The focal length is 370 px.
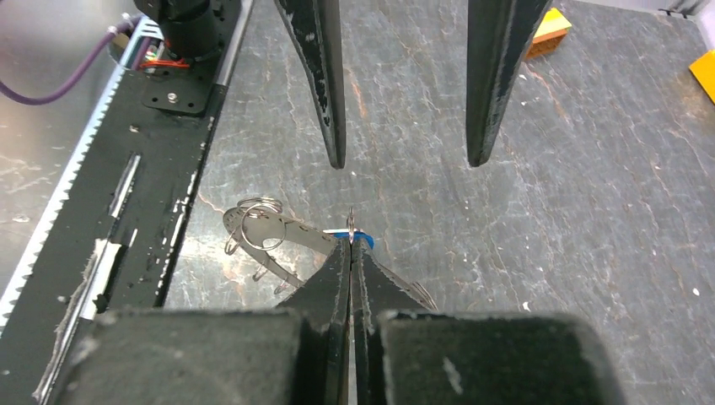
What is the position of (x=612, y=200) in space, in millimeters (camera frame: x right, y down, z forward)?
(309, -4, 435)

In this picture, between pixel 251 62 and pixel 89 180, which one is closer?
pixel 89 180

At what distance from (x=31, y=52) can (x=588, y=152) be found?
2.244ft

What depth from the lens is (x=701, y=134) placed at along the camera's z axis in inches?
19.50

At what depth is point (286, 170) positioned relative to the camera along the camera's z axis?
1.315 ft

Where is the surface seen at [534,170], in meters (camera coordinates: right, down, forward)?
(0.217, -0.040, 0.439)

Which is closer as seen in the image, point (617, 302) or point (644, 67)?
point (617, 302)

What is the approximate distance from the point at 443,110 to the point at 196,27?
301 millimetres

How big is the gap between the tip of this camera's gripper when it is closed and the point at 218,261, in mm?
245

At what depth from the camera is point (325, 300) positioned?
3.30 inches

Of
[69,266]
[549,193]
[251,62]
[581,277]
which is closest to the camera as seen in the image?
[69,266]

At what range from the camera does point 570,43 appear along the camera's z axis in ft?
1.775

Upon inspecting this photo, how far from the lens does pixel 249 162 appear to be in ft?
1.309

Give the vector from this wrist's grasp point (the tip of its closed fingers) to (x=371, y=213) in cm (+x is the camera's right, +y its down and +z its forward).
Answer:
(1.8, -0.7, 24.2)

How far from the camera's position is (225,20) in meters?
0.468

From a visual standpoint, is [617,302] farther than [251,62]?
No

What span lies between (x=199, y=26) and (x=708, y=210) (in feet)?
2.097

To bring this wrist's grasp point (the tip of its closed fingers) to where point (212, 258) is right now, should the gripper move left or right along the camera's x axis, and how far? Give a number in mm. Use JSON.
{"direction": "left", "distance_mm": 137}

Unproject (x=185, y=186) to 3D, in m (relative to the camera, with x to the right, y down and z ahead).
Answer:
(-0.178, -0.018, 0.378)

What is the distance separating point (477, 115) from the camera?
131 millimetres

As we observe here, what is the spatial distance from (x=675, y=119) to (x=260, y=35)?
580mm

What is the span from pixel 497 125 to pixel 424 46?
0.422 metres

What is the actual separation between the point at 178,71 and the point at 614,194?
1.775 feet

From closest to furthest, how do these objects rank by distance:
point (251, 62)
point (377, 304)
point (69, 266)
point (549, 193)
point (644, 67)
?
point (377, 304) < point (69, 266) < point (549, 193) < point (251, 62) < point (644, 67)

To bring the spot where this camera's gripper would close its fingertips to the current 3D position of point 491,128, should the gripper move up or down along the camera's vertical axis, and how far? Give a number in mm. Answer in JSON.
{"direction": "up", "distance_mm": 43}

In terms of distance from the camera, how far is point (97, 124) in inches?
15.49

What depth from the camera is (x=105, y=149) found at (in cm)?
38.1
